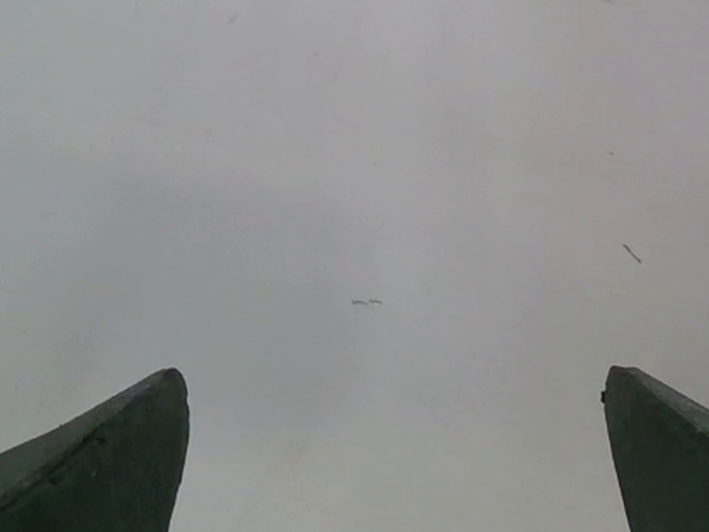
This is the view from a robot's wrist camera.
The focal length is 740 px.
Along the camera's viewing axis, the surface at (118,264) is 31.6 centimetres out.
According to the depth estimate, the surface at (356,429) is 29.5 centimetres from the camera.
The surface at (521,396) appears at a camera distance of 31.0 centimetres.
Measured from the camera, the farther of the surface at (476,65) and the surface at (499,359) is the surface at (476,65).
